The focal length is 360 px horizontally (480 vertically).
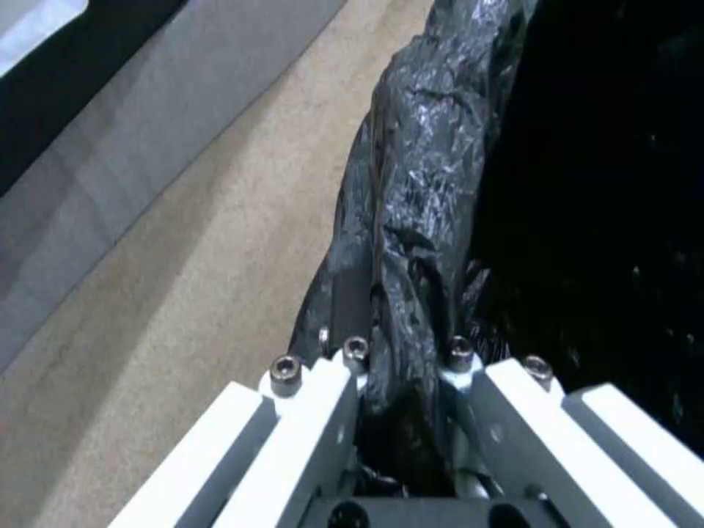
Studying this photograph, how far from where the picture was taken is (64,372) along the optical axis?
0.437 metres

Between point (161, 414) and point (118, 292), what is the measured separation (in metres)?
0.153

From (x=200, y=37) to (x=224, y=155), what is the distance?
0.465 feet

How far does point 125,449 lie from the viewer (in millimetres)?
404

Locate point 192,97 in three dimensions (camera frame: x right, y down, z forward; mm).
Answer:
(-240, -187, 532)

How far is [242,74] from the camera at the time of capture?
0.602 metres

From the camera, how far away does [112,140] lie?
0.446m

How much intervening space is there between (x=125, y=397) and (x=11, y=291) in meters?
0.155

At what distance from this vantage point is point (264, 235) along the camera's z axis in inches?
21.17

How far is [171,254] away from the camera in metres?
0.516

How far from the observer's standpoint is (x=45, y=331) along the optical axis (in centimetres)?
45.6

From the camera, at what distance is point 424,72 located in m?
0.124

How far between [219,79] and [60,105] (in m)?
0.257

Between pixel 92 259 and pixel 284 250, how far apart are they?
262 millimetres

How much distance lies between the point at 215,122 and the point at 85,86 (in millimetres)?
236

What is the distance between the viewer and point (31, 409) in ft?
1.369

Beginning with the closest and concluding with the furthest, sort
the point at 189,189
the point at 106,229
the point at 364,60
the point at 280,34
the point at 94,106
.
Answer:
the point at 94,106, the point at 106,229, the point at 189,189, the point at 280,34, the point at 364,60

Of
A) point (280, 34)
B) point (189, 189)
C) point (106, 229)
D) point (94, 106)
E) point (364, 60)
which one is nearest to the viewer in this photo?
point (94, 106)

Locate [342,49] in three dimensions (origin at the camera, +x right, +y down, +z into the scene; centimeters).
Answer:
(-2.2, -33.4, 73.7)

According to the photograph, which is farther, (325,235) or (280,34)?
(280,34)

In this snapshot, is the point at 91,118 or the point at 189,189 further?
the point at 189,189

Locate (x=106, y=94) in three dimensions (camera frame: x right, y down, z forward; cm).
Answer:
(-29.2, -15.2, 41.9)

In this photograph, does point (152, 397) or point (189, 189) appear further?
point (189, 189)
